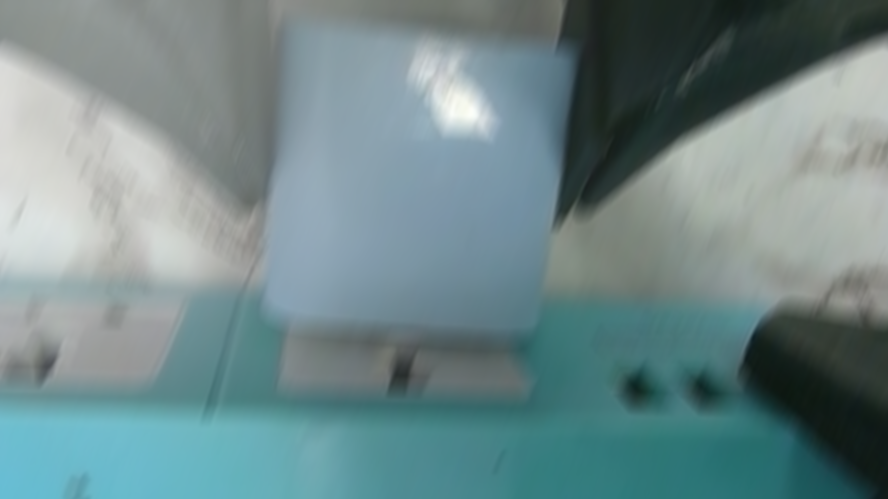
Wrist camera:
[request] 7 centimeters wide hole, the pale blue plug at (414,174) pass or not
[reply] yes
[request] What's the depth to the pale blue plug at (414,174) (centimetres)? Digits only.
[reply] 11.7
